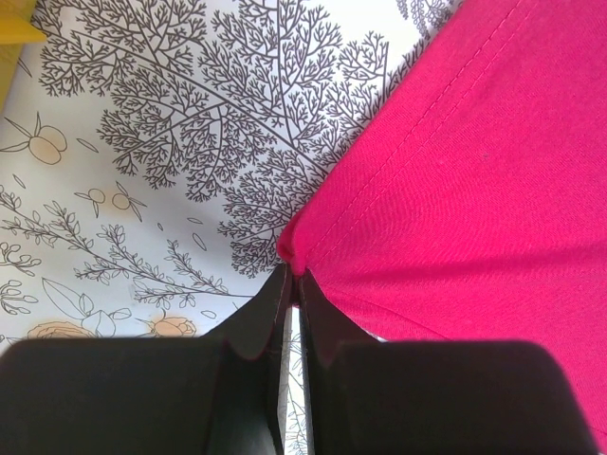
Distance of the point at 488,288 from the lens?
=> 15.8 cm
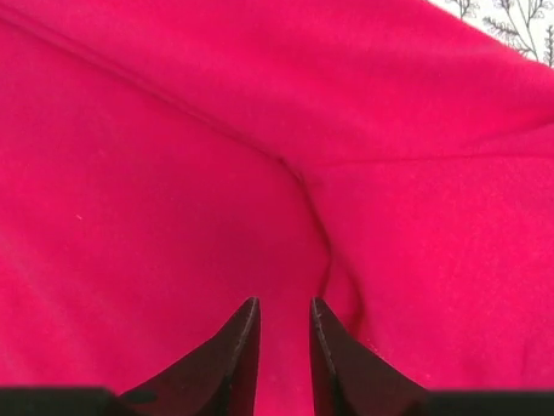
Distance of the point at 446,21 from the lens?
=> 21.5 cm
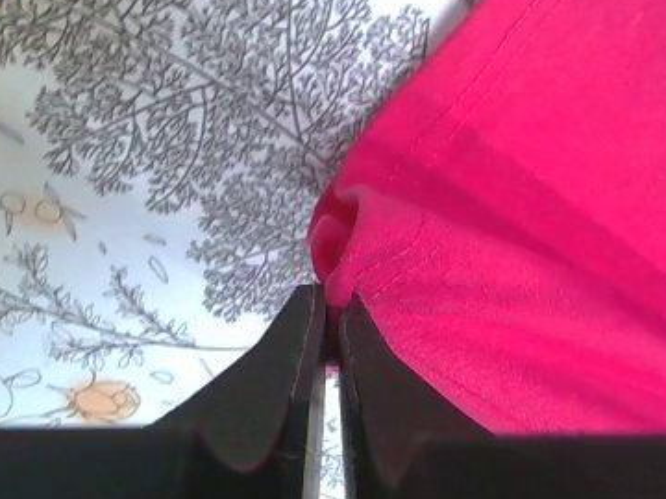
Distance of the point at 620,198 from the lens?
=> 20.1 cm
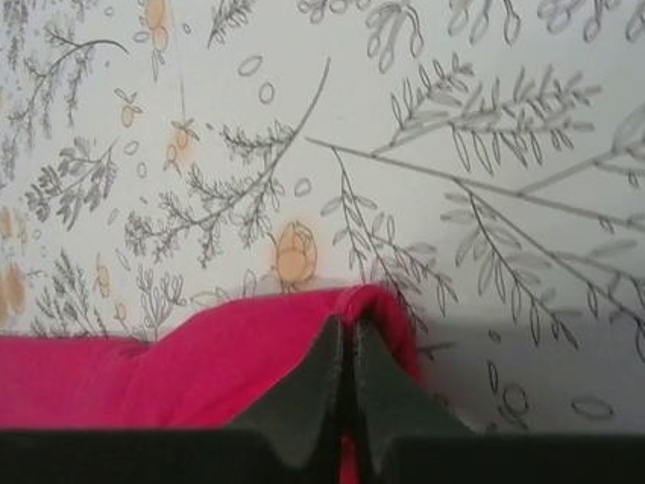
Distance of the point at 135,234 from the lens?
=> 23.9 cm
